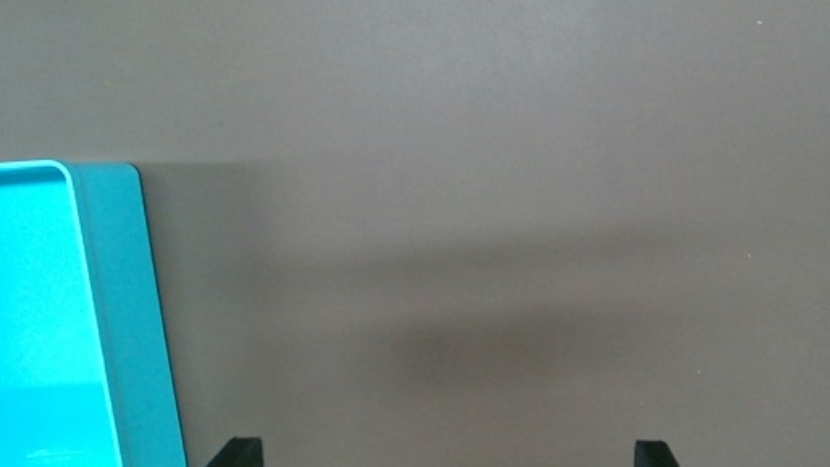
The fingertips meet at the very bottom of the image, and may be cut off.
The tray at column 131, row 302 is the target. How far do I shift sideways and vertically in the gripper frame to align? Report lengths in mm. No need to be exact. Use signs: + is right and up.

-281, -39

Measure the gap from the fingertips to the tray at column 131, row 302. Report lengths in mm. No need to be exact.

439

